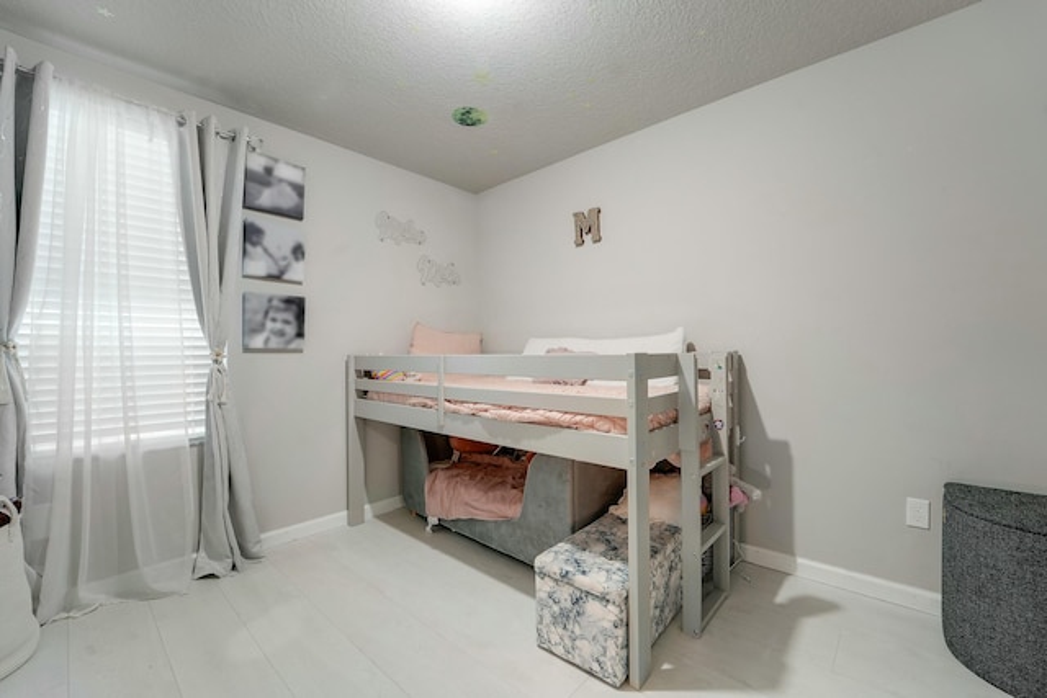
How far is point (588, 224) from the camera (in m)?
2.641
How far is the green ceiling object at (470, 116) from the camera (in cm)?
224.6
